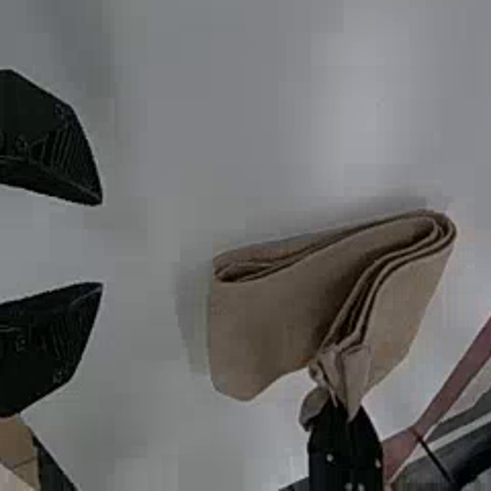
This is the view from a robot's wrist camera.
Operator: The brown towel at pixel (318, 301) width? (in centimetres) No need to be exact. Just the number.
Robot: 14
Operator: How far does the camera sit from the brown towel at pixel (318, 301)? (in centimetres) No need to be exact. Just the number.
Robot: 38
